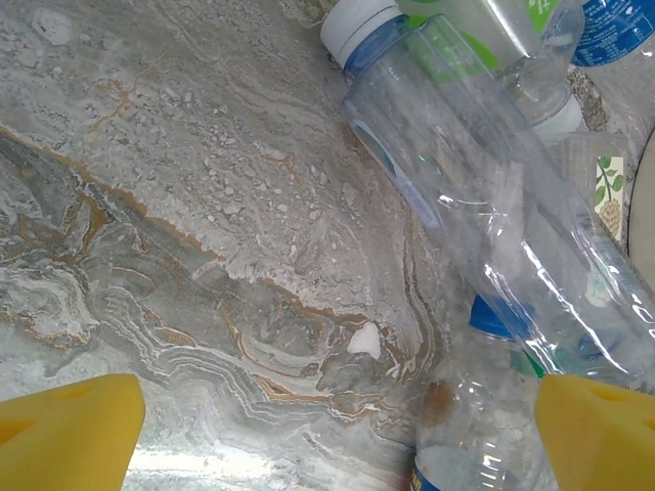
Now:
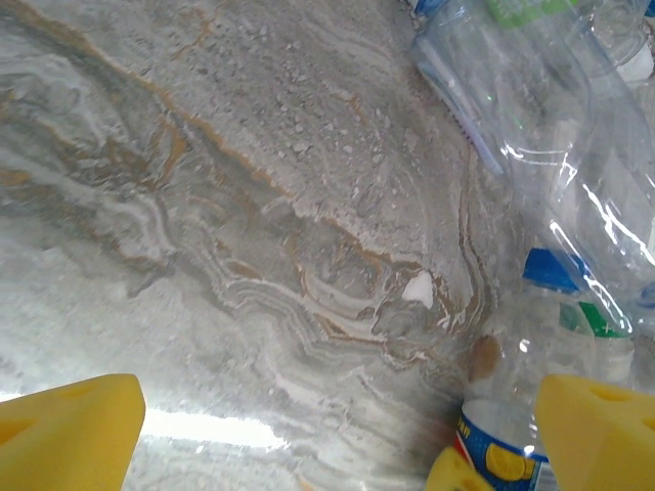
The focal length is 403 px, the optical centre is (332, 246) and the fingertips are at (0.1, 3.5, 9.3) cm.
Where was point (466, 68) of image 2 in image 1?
[397, 124]
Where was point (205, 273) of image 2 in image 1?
[132, 344]
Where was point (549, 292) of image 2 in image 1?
[494, 340]
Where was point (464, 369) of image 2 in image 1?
[417, 417]
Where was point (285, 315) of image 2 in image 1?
[222, 379]
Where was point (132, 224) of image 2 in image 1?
[49, 300]
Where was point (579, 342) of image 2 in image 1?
[527, 386]
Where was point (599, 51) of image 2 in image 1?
[516, 111]
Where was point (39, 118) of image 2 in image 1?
out of view
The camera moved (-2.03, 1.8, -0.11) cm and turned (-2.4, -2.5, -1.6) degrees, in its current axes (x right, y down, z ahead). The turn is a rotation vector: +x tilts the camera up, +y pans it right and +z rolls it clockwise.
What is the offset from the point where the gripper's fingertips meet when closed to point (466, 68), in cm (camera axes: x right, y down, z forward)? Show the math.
In image 1: (397, 124)
Lens distortion: small
Without the rotation = (397, 124) rotated by (2.4, 2.5, 1.6) degrees = (420, 106)
Shift in x = 420 − 466 = -46 px
Pixels from centre = 420 − 332 = 88 px
Depth = (focal length × move right − pixels from centre × move ahead) ÷ shift = (403 × (-2.03) − 88 × (-0.11)) ÷ (-46) = (-818.09 − (-9.68)) ÷ (-46) = -808.41 ÷ (-46) = 17.6 cm
Right of the camera = (x − centre x) × depth ÷ focal length = (466 − 332) × 17.6 ÷ 403 = 5.9 cm
Down from the camera = (y − centre y) × depth ÷ focal length = (68 − 246) × 17.6 ÷ 403 = -7.8 cm
Offset = (right, down, depth) − fingertips = (5.9, -7.8, 17.6) − (0.1, 3.5, 9.3) = (5.8, -11.3, 8.3) cm
Between the fingers? no
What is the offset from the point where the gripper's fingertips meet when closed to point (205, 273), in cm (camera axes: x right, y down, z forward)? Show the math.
In image 1: (132, 344)
Lens distortion: small
Without the rotation = (132, 344) rotated by (2.4, 2.5, 1.6) degrees = (153, 319)
Shift in x = 153 − 205 = -52 px
Pixels from centre = 153 − 332 = -179 px
Depth = (focal length × move right − pixels from centre × move ahead) ÷ shift = (403 × (-2.03) − (-179) × (-0.11)) ÷ (-52) = (-818.09 − 19.69) ÷ (-52) = -837.78 ÷ (-52) = 16.1 cm
Right of the camera = (x − centre x) × depth ÷ focal length = (205 − 332) × 16.1 ÷ 403 = -5.1 cm
Down from the camera = (y − centre y) × depth ÷ focal length = (273 − 246) × 16.1 ÷ 403 = 1.1 cm
Offset = (right, down, depth) − fingertips = (-5.1, 1.1, 16.1) − (0.1, 3.5, 9.3) = (-5.2, -2.4, 6.8) cm
Between the fingers? no
